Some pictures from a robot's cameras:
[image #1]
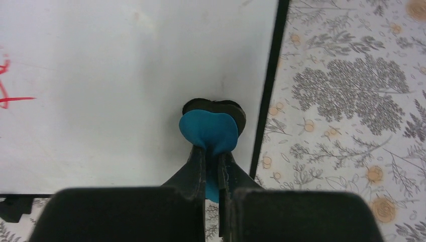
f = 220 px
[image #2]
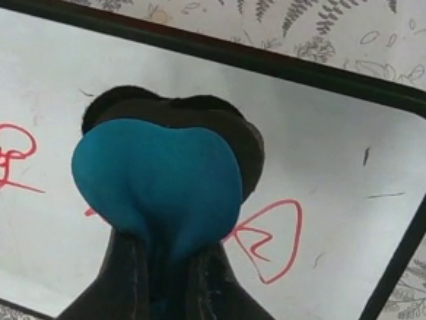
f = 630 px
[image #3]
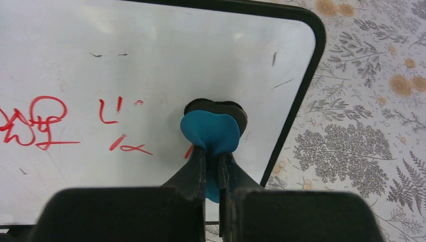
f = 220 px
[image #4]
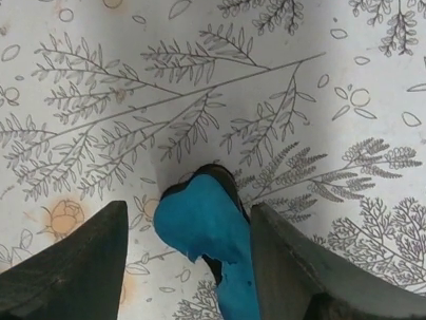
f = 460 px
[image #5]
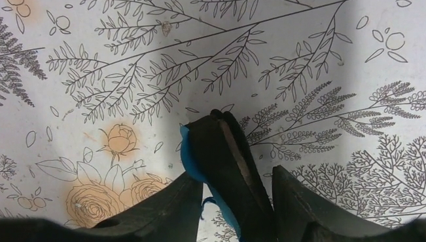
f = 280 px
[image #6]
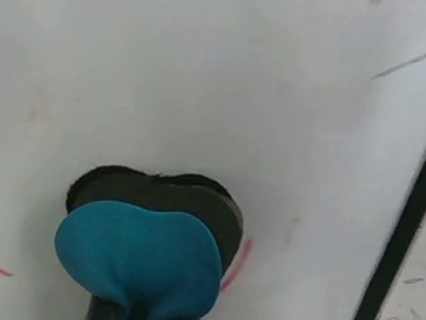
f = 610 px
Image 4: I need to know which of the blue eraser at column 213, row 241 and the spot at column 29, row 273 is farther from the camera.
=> The blue eraser at column 213, row 241
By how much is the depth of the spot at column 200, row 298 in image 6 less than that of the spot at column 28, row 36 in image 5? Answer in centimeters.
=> 3.3 cm
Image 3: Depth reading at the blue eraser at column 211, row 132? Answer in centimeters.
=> 12.5 cm
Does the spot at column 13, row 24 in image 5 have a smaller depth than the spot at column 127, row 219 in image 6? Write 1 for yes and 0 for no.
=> 0
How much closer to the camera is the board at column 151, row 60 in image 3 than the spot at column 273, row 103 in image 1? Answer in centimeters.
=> 14.7 cm
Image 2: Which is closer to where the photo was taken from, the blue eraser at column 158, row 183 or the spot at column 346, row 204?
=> The blue eraser at column 158, row 183
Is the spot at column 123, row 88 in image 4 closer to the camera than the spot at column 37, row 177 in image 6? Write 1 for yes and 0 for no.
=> 0
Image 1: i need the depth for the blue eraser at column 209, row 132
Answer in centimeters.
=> 12.1 cm
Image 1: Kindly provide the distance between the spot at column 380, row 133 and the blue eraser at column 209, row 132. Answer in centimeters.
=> 25.0 cm
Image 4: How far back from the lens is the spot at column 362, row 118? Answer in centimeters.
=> 20.4 cm
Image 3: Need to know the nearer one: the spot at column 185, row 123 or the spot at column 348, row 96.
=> The spot at column 185, row 123
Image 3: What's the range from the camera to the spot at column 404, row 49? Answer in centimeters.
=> 38.1 cm
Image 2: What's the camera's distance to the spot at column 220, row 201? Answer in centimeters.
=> 12.5 cm
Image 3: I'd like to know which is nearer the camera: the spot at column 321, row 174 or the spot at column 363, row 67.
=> The spot at column 321, row 174
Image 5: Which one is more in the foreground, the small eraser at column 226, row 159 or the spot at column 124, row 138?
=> The small eraser at column 226, row 159
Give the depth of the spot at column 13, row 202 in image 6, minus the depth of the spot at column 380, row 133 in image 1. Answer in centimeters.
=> -13.8 cm
